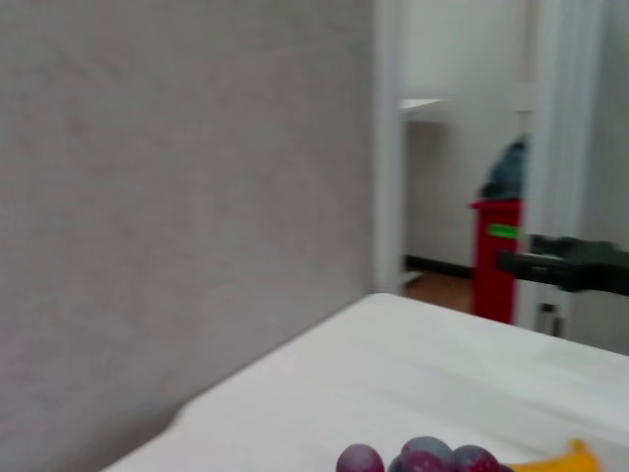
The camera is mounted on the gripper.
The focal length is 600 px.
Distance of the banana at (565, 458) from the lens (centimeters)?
57.0
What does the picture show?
Dark grapes and part of a yellow banana sit at the near edge of a white table beside a grey wall, with a red bin seen through an opening behind.
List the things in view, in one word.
Grapes, banana, table, wall, doorway, red bin, black handle: one word can't list them all.
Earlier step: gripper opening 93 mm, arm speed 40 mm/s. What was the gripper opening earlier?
93 mm
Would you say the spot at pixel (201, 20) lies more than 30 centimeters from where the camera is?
yes
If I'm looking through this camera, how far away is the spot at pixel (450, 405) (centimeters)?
69.1
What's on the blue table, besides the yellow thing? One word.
Grapes, but the table is white.
